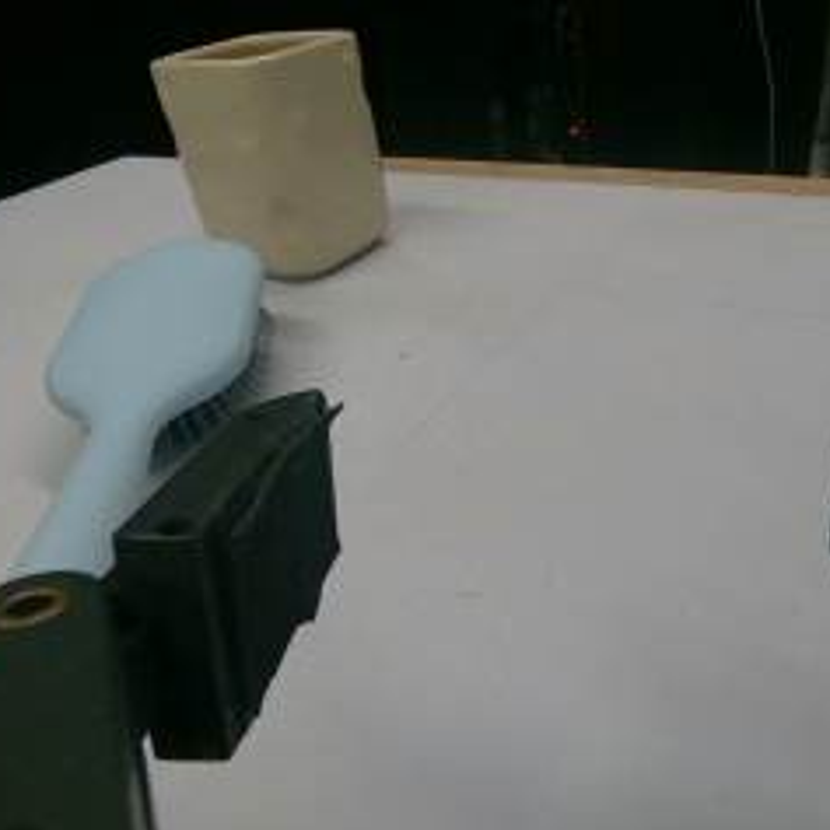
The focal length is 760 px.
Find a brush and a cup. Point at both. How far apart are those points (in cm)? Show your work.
Brush: pixel (162, 351), depth ≈ 25.6 cm
Cup: pixel (264, 106), depth ≈ 34.2 cm
Gap across the image ≈ 11.8 cm
Depth gap = 34.2 - 25.6 = 8.6 cm
Total distance = √(gap across the image² + depth gap²) = √(11.8² + 8.6²) = 14.6 cm
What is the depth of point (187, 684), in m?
0.07
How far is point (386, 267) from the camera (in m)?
0.40
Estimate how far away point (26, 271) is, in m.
0.45
